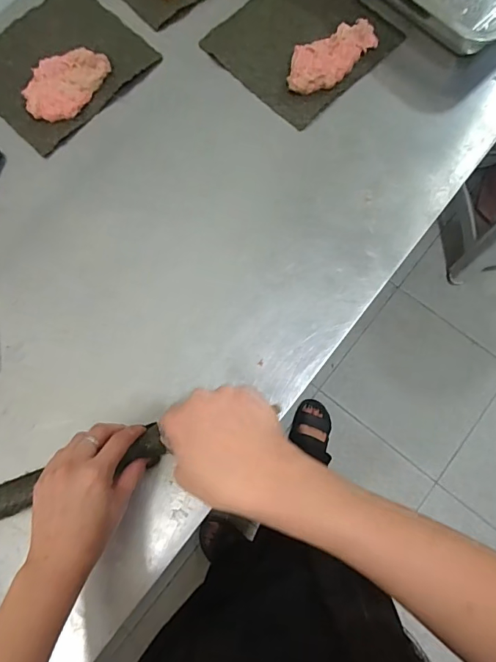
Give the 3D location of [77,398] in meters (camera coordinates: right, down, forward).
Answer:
(-0.174, 0.069, 0.445)

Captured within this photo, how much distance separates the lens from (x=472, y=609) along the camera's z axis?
241 mm

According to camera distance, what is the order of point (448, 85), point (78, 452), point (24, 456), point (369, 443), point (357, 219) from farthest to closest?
point (369, 443)
point (448, 85)
point (357, 219)
point (24, 456)
point (78, 452)

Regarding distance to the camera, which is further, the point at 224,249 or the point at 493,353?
the point at 493,353

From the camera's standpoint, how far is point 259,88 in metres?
0.526

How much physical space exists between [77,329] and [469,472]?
111.5 cm

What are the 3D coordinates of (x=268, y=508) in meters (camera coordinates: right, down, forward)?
(0.013, 0.108, 0.265)

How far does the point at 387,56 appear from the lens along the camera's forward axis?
535 millimetres

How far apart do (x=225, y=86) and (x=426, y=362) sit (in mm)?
950

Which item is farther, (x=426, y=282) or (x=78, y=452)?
(x=426, y=282)

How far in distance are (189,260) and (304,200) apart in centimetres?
14.5

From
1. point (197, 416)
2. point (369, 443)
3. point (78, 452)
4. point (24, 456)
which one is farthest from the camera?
point (369, 443)

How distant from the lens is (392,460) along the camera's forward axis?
3.860 ft

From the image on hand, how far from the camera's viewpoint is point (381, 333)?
1.242 m

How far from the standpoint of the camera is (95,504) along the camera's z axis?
347 mm

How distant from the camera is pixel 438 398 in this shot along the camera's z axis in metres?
1.202

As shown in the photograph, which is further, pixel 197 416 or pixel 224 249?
pixel 224 249

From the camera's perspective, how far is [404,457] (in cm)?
117.6

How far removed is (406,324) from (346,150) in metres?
0.836

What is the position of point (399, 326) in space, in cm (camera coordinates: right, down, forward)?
(43.2, -1.2, 124.5)

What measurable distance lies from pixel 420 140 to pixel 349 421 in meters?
0.834

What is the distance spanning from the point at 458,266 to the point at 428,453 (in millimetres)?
538

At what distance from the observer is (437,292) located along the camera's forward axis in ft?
4.148
